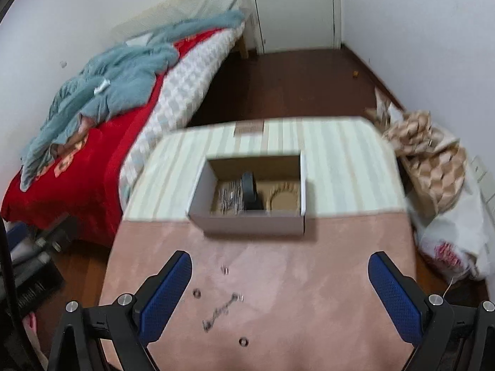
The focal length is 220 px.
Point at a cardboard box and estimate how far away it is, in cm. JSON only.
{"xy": [272, 170], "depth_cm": 40.9}
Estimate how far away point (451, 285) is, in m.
0.59
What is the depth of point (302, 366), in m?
0.23
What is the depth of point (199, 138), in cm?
53.8
